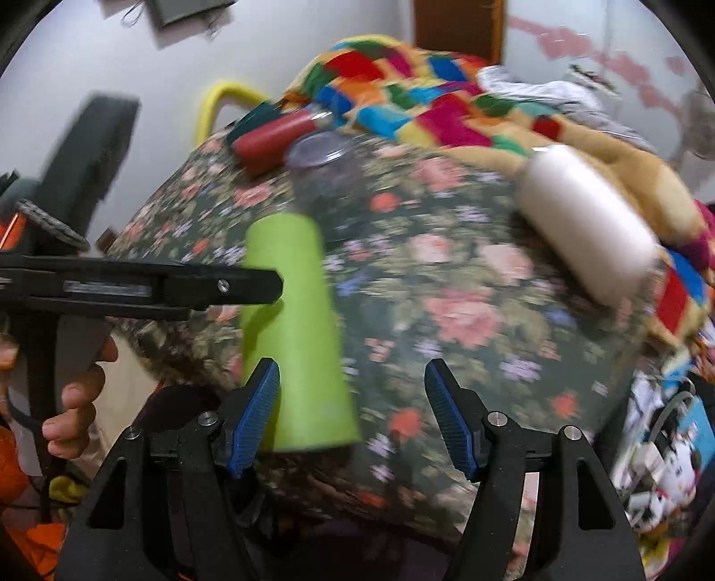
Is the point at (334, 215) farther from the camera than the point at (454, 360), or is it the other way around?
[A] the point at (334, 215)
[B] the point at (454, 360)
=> [A] the point at (334, 215)
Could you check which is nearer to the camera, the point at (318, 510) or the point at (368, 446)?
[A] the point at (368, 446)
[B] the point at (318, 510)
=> [A] the point at (368, 446)
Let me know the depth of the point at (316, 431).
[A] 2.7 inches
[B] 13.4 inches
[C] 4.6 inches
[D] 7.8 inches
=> [C] 4.6 inches
